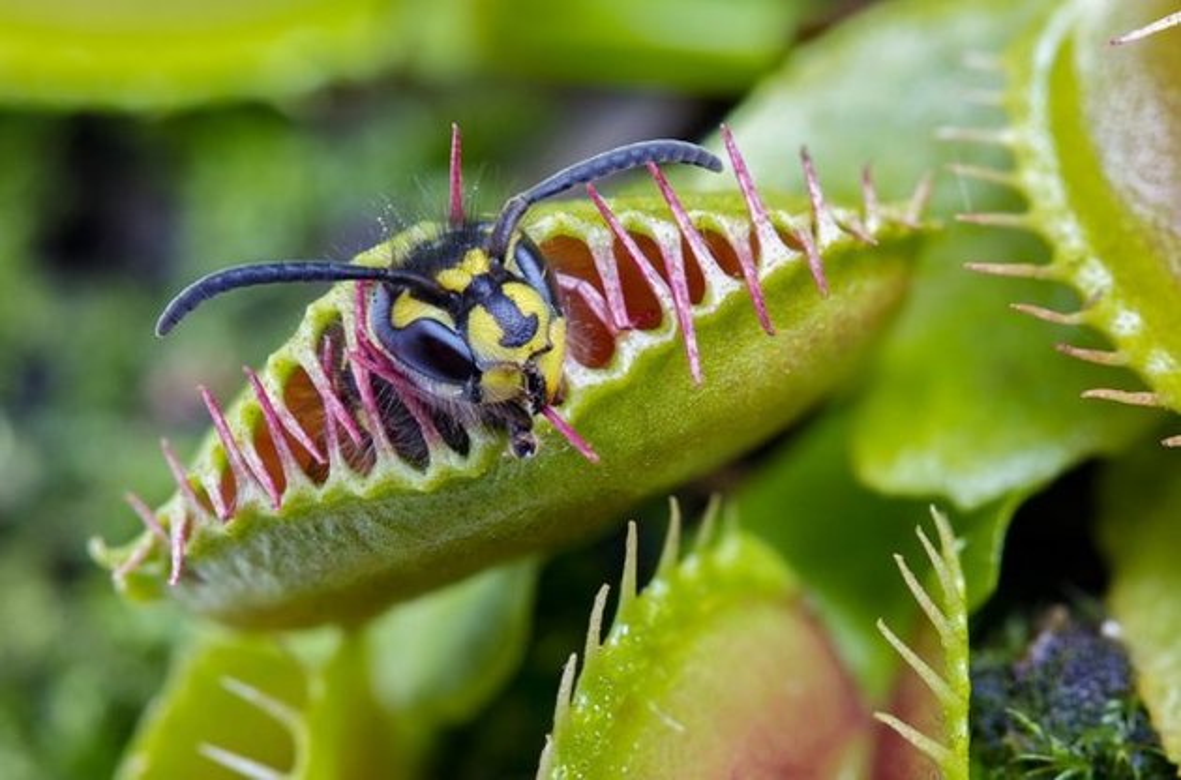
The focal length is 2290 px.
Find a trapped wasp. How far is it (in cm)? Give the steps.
Pixel: (465, 304)
Edges: (156, 332), (718, 169)
Span in the image = √((718 − 156)² + (332 − 169)²) = 585 px
Actual span ≈ 1.1 cm
Depth = focal length × actual span ÷ span in the image = 2290 × 1.1 ÷ 585 = 4.3 cm
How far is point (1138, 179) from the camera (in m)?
0.051
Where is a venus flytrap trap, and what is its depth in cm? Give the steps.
Pixel: (448, 480)
Edges: (117, 582), (915, 227)
Span in the image = √((915 − 117)² + (582 − 227)²) = 873 px
Actual span ≈ 1.8 cm
Depth = focal length × actual span ÷ span in the image = 2290 × 1.8 ÷ 873 = 4.7 cm
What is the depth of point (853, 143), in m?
0.062
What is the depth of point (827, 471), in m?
0.061
